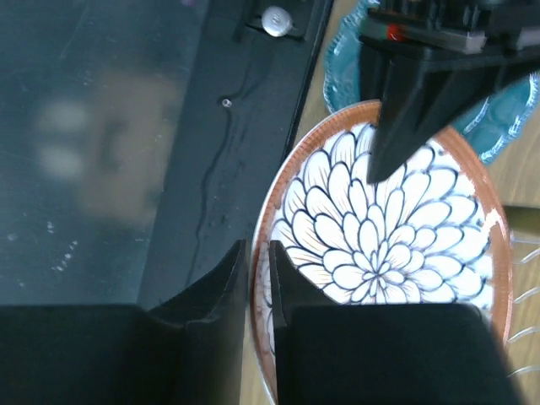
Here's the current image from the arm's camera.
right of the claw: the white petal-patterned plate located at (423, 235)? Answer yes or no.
yes
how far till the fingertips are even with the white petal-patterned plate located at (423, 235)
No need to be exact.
Something like 4cm.
